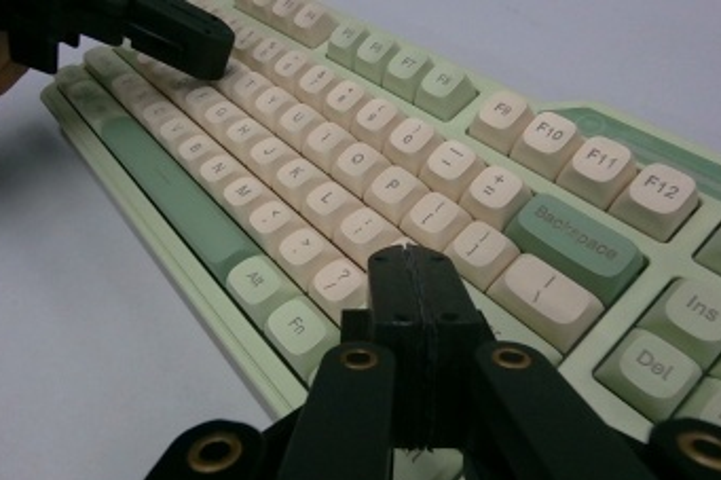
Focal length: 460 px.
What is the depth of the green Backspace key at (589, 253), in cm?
12.6
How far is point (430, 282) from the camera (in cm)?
8.7
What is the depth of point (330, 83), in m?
0.192
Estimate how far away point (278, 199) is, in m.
0.172
